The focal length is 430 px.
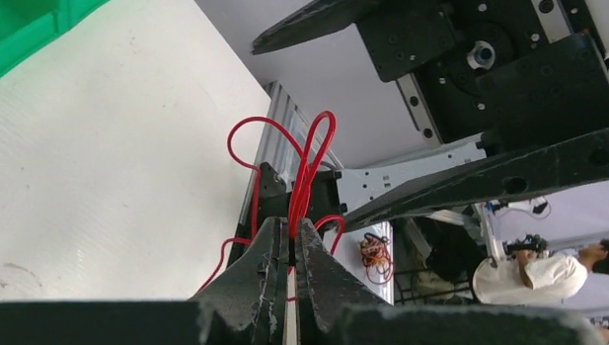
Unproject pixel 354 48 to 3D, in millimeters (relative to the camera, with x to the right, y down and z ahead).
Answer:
(91, -224, 779)

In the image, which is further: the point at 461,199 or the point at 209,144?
the point at 209,144

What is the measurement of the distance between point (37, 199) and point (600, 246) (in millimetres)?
3725

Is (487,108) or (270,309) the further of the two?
(487,108)

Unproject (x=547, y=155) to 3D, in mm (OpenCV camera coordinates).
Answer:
(104, -7, 185)

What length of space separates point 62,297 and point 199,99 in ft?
1.087

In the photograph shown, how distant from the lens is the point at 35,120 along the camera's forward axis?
0.391m

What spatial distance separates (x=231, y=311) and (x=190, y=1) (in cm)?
67.7

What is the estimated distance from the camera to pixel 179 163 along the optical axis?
1.783ft

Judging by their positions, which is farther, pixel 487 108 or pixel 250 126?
pixel 250 126

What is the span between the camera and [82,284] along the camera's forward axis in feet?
1.275

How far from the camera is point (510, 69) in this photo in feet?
0.654

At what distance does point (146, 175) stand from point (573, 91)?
429mm

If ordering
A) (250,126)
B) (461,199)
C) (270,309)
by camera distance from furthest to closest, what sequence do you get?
(250,126) → (461,199) → (270,309)

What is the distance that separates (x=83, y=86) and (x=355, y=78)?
51.9cm

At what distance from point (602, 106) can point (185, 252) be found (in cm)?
44.4

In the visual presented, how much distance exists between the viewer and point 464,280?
10.862 feet

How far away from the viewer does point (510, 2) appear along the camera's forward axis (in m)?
0.202

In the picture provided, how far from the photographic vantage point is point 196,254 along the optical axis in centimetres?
52.9

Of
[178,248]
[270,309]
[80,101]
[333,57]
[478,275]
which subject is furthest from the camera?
[478,275]

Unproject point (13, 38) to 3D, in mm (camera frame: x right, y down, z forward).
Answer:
(-242, -111, 348)

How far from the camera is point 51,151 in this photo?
0.398 m

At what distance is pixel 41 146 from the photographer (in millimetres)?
390
